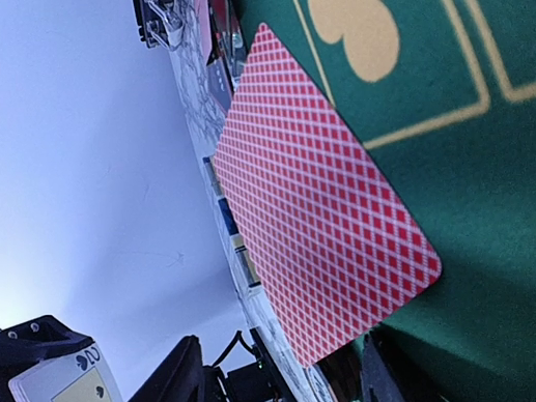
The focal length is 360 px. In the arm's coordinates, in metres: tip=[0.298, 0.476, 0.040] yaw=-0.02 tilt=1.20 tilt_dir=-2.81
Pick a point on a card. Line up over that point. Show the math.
Card: at (341, 254)
Going straight down, the gripper lands at: (305, 344)
Offset right in the picture ≈ -0.008 m (as if seen from straight overhead; perspective puts the point's pixel right of the landing spot)
Offset up in the picture ≈ 0.032 m
Picture right, in the arm's axes = (cos(yaw), sin(yaw)) = (cos(-0.02), sin(-0.02)) = (1.000, -0.020)
Picture up, in the arm's axes = (-sin(yaw), cos(yaw)) = (0.020, 1.000)
Move = offset right × picture right + offset up × picture up = -0.008 × (1.000, -0.020) + 0.032 × (0.020, 1.000) = (-0.007, 0.032) m
New position = tip + move = (0.298, 0.476) + (-0.007, 0.032) = (0.291, 0.508) m
Distance to move = √((-0.007)² + 0.032²) = 0.033 m
Lined up already (within 0.02 m)? 0.033 ≥ 0.02, so no
